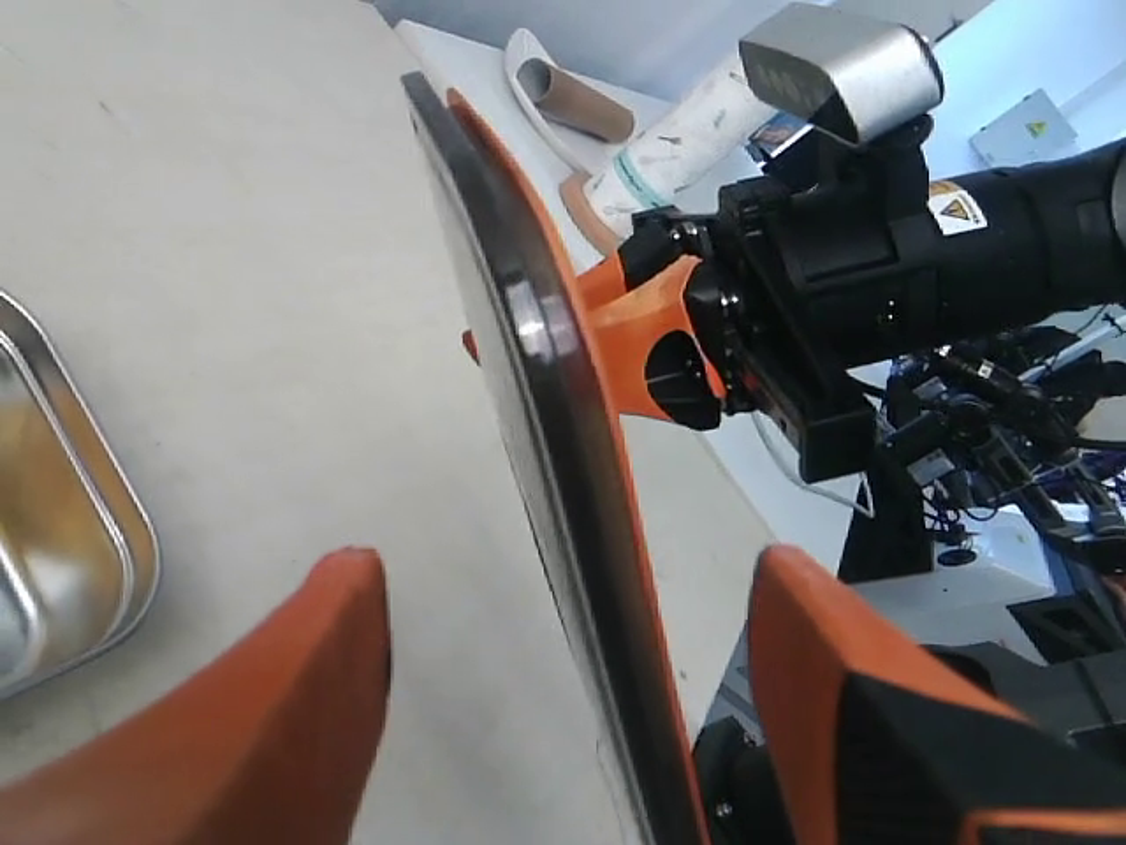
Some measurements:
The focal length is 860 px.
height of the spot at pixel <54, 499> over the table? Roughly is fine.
It's 1 inch up.
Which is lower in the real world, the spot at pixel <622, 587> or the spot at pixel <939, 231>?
The spot at pixel <622, 587> is lower.
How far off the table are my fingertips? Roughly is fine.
The drop is 10 inches.
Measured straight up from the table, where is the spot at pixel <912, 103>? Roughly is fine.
It's 13 inches up.
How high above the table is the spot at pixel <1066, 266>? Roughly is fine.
Its height is 13 inches.
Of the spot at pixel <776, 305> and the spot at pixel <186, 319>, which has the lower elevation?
It's the spot at pixel <186, 319>.
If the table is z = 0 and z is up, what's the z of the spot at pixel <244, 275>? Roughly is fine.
It's 0 inches up.
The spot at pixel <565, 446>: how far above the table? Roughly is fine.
Its height is 11 inches.
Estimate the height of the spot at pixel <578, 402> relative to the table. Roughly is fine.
It's 11 inches up.
